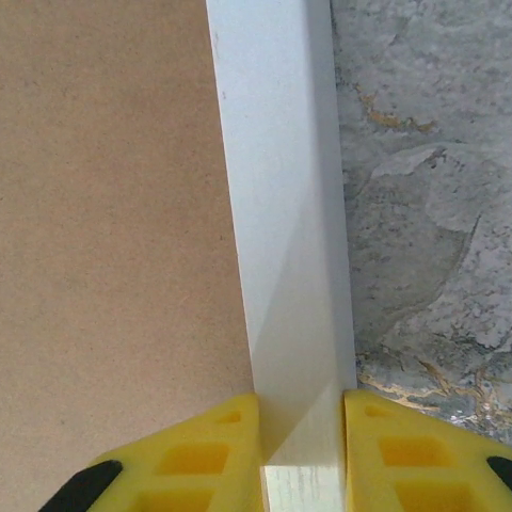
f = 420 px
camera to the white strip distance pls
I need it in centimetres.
Roughly 8 cm.
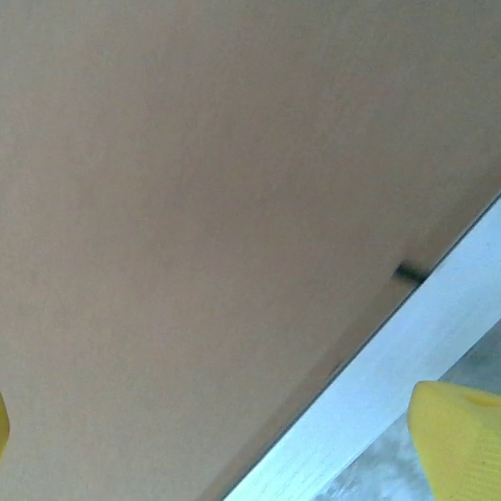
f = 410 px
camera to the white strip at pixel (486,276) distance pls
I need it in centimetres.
Roughly 12 cm.
